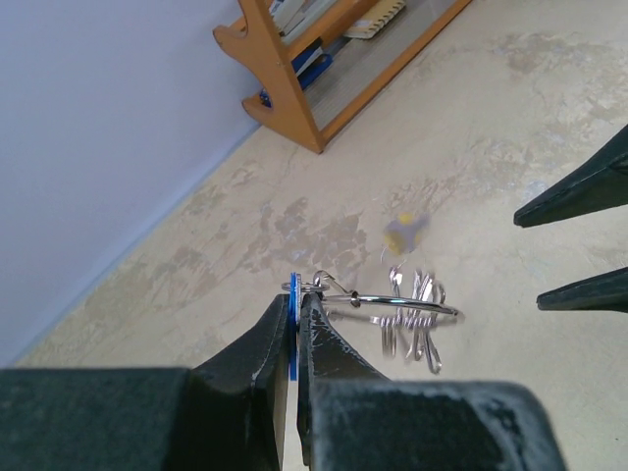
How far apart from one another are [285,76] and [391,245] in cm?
23.8

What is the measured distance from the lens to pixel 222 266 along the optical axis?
0.52 metres

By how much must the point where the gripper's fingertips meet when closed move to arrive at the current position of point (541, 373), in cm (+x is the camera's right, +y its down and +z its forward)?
(20.6, 9.5, 18.8)

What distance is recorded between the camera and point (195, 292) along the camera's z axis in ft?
1.69

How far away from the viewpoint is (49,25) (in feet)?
1.43

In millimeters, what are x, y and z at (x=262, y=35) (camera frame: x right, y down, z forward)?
(-62, -224, 418)

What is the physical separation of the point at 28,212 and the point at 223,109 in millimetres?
318

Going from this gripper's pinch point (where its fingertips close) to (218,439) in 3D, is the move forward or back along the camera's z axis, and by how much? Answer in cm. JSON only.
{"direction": "back", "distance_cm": 10.4}

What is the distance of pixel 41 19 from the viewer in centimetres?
42.9

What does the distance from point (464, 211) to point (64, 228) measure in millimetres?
551

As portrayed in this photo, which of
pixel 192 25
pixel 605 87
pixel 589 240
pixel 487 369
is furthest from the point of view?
pixel 192 25

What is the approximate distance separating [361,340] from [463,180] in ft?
0.75

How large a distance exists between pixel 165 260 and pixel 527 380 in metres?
0.48

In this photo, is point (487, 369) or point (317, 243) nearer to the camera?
point (487, 369)

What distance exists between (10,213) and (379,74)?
22.35 inches

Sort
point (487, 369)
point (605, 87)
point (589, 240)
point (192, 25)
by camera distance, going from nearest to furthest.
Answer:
point (487, 369) → point (589, 240) → point (605, 87) → point (192, 25)

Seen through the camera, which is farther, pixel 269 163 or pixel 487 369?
pixel 269 163

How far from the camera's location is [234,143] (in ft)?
2.15

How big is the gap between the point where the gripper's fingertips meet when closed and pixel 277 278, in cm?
33.7

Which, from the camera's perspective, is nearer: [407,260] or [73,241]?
[407,260]

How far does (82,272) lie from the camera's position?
0.60 meters

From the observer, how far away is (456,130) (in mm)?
503

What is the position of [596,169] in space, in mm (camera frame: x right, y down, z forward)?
(112, -28, 152)

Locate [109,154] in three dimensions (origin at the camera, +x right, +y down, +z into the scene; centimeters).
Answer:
(-30.2, -12.1, 54.6)

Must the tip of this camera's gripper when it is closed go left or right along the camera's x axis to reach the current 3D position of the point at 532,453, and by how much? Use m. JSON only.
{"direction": "right", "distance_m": 0.025}

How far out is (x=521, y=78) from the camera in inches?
20.12

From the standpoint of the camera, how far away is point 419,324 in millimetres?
393
